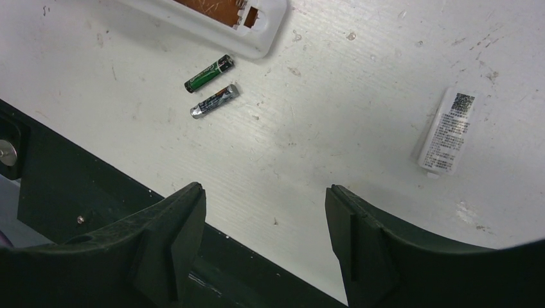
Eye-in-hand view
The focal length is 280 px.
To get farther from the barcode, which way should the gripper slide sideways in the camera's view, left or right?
left
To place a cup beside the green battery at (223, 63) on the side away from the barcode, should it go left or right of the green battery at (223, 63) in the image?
left
